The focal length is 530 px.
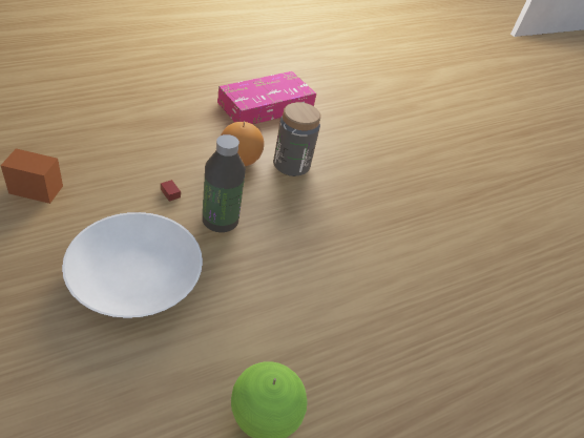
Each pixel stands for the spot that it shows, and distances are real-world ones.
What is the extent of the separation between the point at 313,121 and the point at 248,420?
18.61 inches

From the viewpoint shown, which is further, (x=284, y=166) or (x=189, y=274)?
(x=284, y=166)

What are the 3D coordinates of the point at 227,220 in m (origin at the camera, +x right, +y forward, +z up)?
(-0.096, 0.773, -0.001)

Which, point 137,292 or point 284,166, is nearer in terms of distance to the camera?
point 137,292

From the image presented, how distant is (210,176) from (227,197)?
0.132 feet

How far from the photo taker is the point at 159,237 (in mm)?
744

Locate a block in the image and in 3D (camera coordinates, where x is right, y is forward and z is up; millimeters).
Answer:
[32, 175], at (-376, 739, 62)

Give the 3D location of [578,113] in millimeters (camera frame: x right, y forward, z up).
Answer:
(621, 1212, 230)

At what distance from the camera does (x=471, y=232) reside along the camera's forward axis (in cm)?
88.0

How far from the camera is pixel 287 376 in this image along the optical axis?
0.561 meters

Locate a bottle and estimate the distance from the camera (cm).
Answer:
(223,186), 72.4 cm

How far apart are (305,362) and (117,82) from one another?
684 mm

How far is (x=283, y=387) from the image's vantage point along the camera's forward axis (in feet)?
1.802

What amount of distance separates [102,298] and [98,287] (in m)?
0.022

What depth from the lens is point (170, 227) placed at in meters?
0.743

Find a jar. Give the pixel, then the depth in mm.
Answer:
(296, 139), 847 mm

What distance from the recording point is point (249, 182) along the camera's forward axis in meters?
0.880

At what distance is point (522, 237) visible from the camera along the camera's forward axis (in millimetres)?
891

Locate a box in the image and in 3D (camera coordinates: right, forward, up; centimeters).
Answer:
(264, 97), at (-5.4, 100.0, 23.0)

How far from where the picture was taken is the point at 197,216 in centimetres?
80.4
